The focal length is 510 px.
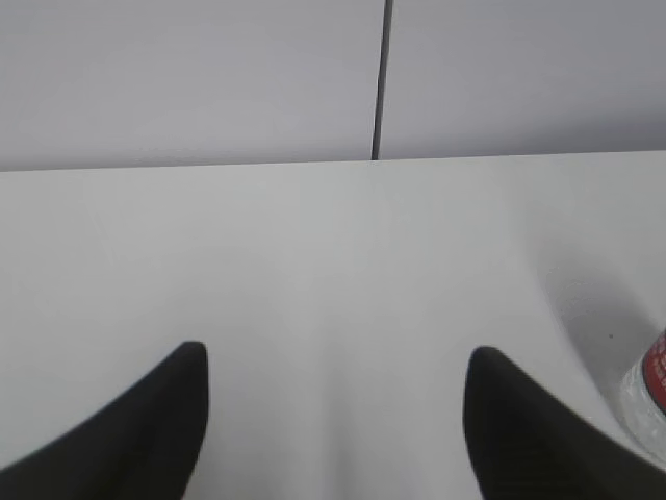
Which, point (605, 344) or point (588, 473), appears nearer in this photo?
point (588, 473)

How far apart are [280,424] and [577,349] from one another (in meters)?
0.20

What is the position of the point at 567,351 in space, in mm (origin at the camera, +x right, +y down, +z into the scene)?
(155, 78, 345)

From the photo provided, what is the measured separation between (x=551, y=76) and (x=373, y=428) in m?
0.39

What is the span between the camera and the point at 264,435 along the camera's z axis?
11.63 inches

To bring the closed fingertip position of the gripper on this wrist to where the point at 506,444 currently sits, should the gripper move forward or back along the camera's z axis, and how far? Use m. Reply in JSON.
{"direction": "back", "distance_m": 0.040}

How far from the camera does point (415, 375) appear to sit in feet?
1.08

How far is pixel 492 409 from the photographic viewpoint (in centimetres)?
8.9

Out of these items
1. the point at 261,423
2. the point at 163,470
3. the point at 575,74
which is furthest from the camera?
the point at 575,74

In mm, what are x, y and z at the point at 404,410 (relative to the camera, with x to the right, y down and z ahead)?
(41, 106, 311)

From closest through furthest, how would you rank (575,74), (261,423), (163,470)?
(163,470) → (261,423) → (575,74)

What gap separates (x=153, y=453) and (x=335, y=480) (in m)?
0.23

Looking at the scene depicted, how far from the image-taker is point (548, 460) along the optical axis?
78 mm

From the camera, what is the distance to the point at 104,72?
452 millimetres

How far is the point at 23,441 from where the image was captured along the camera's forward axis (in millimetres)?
297

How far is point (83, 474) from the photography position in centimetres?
6.8

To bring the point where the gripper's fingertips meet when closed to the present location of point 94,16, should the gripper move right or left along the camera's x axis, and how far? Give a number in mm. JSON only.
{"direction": "left", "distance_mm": 198}

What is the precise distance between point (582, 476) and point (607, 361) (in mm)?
310

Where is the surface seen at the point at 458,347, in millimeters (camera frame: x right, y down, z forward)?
(83, 76, 346)

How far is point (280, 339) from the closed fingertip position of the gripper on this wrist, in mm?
234

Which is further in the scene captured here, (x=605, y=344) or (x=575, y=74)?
(x=575, y=74)

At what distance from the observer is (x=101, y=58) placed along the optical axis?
443 millimetres

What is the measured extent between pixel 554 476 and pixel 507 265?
35.1 cm

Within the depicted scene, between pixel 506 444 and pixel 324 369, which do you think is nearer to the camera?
pixel 506 444

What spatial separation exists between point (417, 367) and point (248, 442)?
0.379 feet

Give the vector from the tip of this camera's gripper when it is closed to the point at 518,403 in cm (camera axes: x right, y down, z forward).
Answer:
(3.0, -0.3, -2.9)

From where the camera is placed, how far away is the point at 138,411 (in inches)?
3.35
